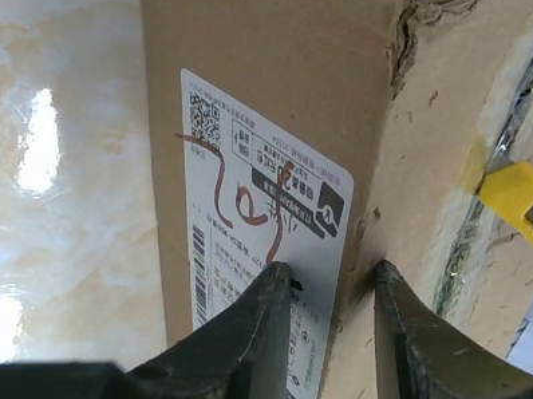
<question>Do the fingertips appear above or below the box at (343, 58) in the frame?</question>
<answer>In the frame, the fingertips are below the box at (343, 58).</answer>
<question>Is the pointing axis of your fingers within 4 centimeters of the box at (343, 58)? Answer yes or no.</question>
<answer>No.</answer>
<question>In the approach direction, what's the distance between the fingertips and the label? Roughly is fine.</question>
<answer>1 centimeter.</answer>
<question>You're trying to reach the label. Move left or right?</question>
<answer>Left.</answer>
